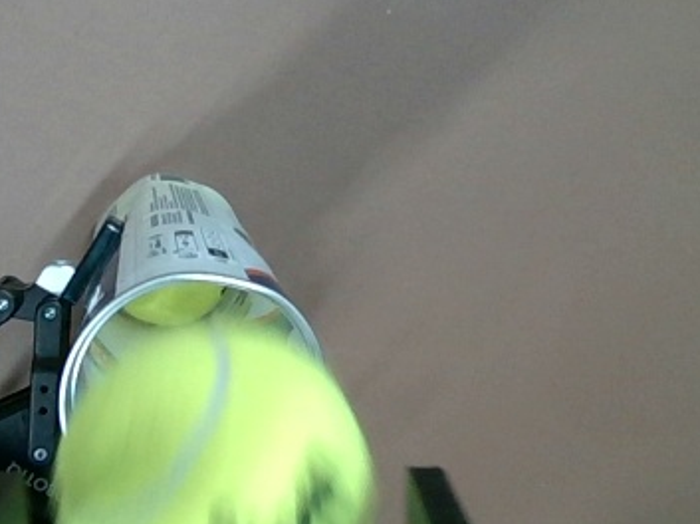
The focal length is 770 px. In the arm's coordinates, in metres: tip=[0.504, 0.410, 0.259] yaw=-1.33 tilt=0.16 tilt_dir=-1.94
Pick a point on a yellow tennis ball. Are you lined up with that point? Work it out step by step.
Yellow tennis ball: at (217, 501)
Where the gripper would land: (218, 493)
Offset right in the image ≈ -0.001 m
Offset up in the image ≈ 0.003 m
Image right, in the arm's axes = (cos(yaw), sin(yaw)) = (cos(-1.33), sin(-1.33)) = (0.238, -0.971)
Image up, in the arm's axes = (-sin(yaw), cos(yaw)) = (0.971, 0.238)
Move = offset right × image right + offset up × image up = -0.001 × (0.238, -0.971) + 0.003 × (0.971, 0.238) = (0.003, 0.002) m
Target = tip + move = (0.504, 0.410) + (0.003, 0.002) = (0.507, 0.412) m
Length of the move = √(0.003² + 0.002²) = 0.004 m
Lined up (within 0.02 m)? 0.004 < 0.02, so yes
